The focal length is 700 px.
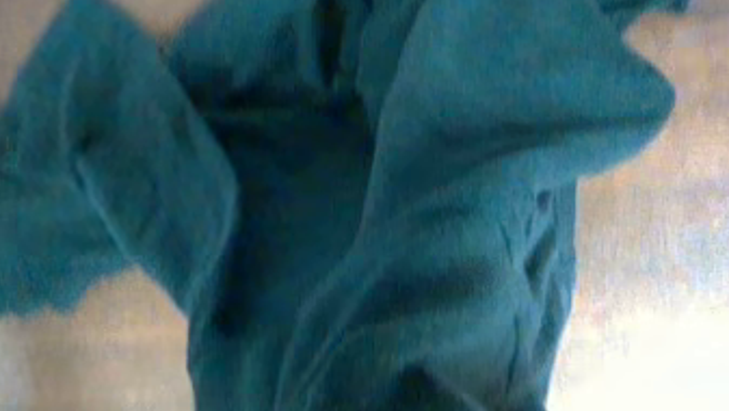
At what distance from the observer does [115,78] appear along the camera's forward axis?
48.6 cm

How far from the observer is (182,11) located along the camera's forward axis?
504 mm

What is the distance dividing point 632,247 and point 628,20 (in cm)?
13.6

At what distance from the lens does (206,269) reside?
432mm

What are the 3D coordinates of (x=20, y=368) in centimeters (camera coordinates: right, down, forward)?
(-24.5, 11.7, 47.3)

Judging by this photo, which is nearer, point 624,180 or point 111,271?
point 624,180

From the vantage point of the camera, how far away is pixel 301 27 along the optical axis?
47.5 centimetres

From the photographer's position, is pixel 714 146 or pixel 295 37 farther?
pixel 295 37

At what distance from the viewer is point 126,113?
1.561 feet

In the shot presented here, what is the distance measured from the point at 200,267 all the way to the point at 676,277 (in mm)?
282

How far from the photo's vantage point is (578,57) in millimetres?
393

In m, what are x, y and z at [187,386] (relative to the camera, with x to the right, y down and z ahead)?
(-0.118, 0.120, 0.453)

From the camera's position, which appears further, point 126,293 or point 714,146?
point 126,293

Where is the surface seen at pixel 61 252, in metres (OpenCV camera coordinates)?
(-0.214, 0.033, 0.476)

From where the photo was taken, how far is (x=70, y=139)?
0.465m

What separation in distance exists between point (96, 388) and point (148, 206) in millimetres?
133

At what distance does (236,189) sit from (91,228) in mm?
116

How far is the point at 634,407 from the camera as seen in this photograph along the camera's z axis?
0.414 metres

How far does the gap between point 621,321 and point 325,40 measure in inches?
10.09

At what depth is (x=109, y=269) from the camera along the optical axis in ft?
1.550

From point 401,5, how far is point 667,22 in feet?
0.528
